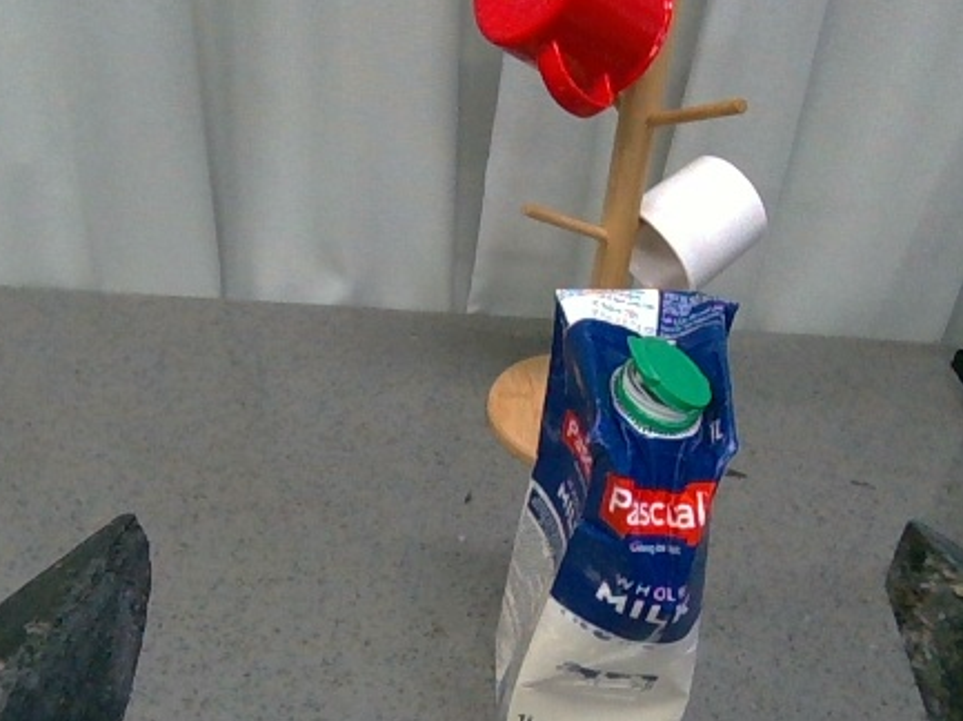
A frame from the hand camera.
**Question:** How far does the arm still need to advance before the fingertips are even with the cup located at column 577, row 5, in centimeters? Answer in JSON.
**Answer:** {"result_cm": 34.5}

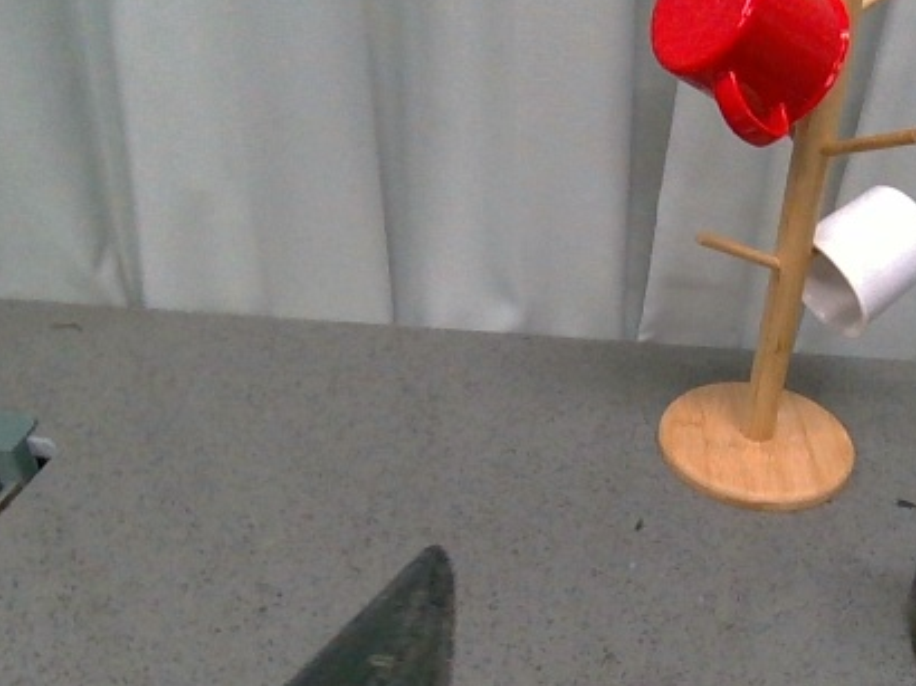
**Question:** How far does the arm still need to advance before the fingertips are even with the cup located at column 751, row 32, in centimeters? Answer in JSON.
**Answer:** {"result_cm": 34.9}

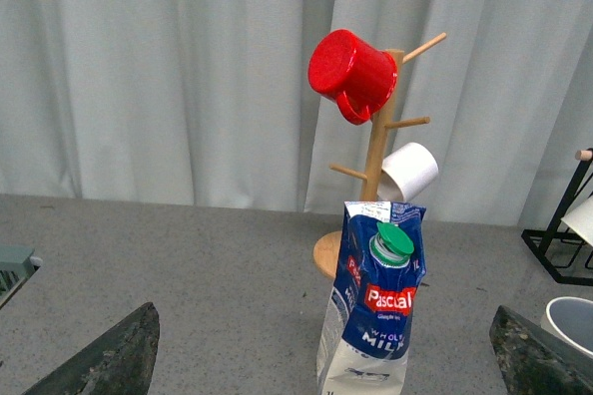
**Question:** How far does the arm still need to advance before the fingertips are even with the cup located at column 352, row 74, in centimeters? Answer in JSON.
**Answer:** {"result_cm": 34.6}

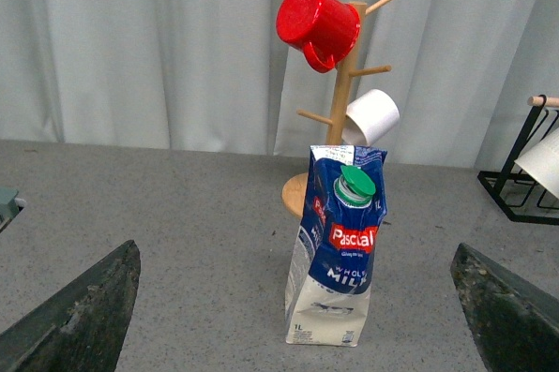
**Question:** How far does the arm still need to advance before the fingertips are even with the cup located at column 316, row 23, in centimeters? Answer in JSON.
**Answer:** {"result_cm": 34.2}

